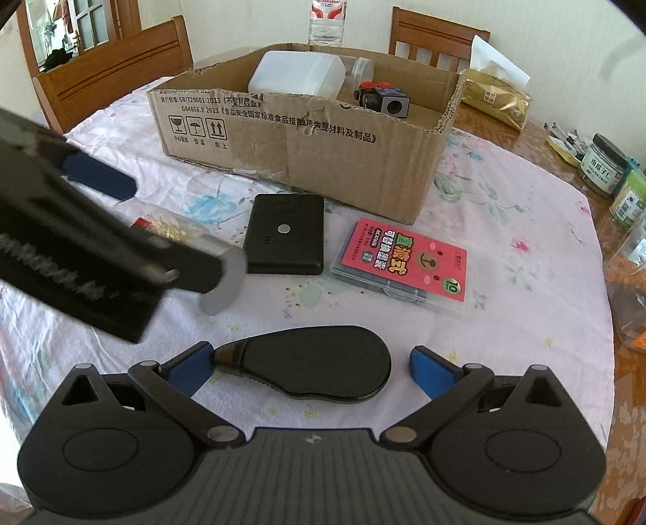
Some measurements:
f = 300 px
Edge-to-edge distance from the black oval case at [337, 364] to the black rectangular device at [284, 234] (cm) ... 4.3
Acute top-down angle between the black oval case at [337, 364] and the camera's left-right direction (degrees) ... 0
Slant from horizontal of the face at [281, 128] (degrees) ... 89
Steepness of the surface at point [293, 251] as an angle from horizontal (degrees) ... 1
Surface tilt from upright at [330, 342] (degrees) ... 88
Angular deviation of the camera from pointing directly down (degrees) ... 39
